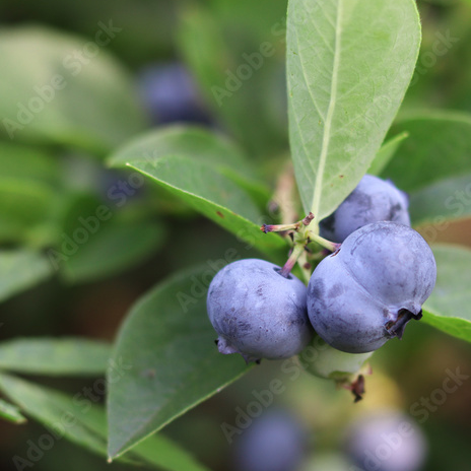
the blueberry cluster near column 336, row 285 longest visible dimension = 0.024 m
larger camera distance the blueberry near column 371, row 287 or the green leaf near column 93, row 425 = The green leaf
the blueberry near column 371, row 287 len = 0.015 m
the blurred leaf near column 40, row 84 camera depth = 0.204 m
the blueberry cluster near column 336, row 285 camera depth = 0.129 m
